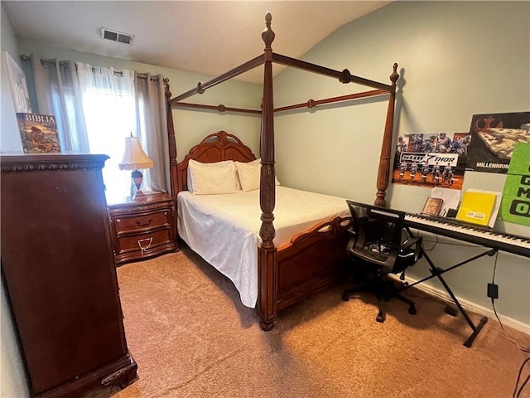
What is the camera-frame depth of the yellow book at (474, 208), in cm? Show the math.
Opposite edges: (481, 190), (472, 223)
Physical size across the view ≈ 25.8 cm
Size in pixels = √((481 - 472)² + (223 - 190)²) = 34 px
Focal length ≈ 250 px
Distance from the camera = focal length × physical size / size in pixels = 250 × 25.8 / 34 = 189.7 cm
